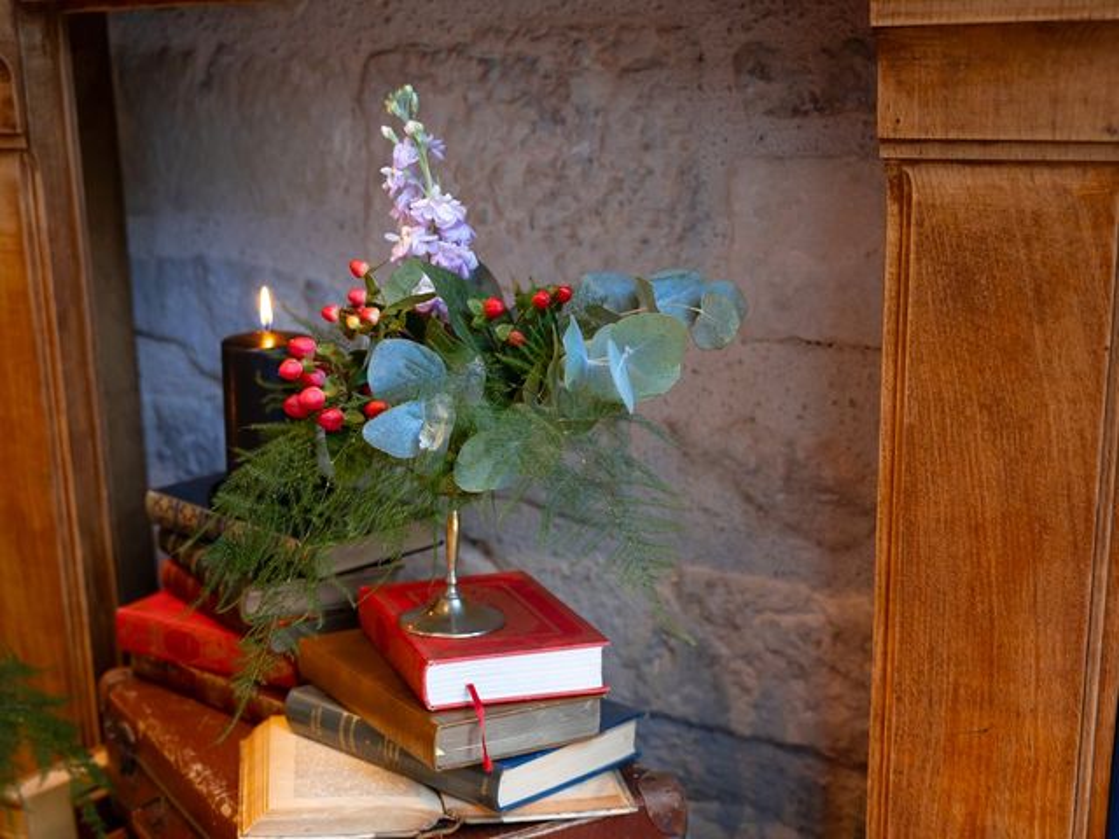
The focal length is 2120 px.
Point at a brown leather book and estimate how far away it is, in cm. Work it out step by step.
Pixel: (436, 728)
Edge pixels: (299, 668), (593, 734)
Apparent span = √((593 − 299)² + (734 − 668)²) = 301 px
Real span ≈ 21.3 cm
Distance = focal length × real span / apparent span = 2120 × 21.3 / 301 = 150.0 cm
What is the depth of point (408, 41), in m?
1.823
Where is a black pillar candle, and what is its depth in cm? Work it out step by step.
Pixel: (250, 383)
Edge pixels: (231, 471), (266, 292)
Apparent span = √((266 − 231)² + (471 − 292)²) = 182 px
Real span ≈ 14.4 cm
Distance = focal length × real span / apparent span = 2120 × 14.4 / 182 = 167.7 cm
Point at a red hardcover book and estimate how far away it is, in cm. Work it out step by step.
Pixel: (493, 656)
Edge pixels: (362, 628), (600, 656)
Apparent span = √((600 − 362)² + (656 − 628)²) = 240 px
Real span ≈ 16.9 cm
Distance = focal length × real span / apparent span = 2120 × 16.9 / 240 = 149.3 cm
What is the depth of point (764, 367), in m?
1.674
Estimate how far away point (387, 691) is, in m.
1.510
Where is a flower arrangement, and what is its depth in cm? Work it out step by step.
Pixel: (471, 395)
Edge pixels: (219, 495), (743, 312)
Apparent span = √((743 − 219)² + (495 − 312)²) = 555 px
Real span ≈ 37.8 cm
Distance = focal length × real span / apparent span = 2120 × 37.8 / 555 = 144.4 cm
